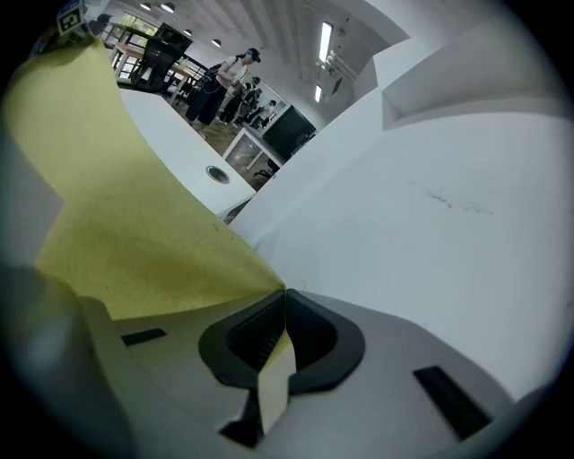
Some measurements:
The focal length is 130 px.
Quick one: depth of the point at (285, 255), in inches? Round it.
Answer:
15 inches
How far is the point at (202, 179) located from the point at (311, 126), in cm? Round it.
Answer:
150 centimetres
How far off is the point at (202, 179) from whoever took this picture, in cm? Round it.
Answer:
26 centimetres
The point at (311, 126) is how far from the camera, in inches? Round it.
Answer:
51 inches
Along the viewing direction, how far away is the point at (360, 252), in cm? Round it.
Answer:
19 centimetres
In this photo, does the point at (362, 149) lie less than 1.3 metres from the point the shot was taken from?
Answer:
yes
